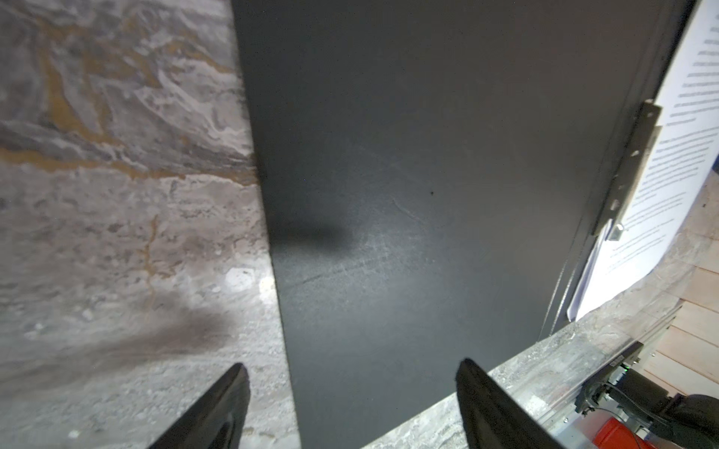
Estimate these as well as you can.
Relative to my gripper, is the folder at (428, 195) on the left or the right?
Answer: right
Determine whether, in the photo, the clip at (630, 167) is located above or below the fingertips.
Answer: above
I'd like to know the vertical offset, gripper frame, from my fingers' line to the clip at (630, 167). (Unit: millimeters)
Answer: 42 up
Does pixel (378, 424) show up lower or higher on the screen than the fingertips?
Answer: lower
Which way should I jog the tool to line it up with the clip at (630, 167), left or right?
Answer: right
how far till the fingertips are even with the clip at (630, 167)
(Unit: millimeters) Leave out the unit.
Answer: 131
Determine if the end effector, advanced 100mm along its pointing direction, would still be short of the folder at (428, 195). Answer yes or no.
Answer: no
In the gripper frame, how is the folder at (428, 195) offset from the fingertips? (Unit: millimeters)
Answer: 38 right; 48 up; 54 forward
